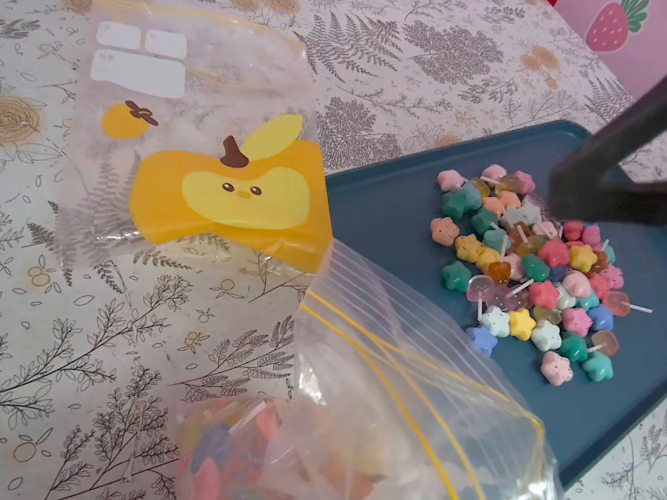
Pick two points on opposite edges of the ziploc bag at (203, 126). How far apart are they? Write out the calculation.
True span ≈ 17.5 cm
Opposite edges: (72, 123), (314, 129)
Span in pixels = √((314 − 72)² + (129 − 123)²) = 242 px
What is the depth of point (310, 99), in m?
0.370
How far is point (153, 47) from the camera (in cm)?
34.6
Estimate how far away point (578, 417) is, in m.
0.297
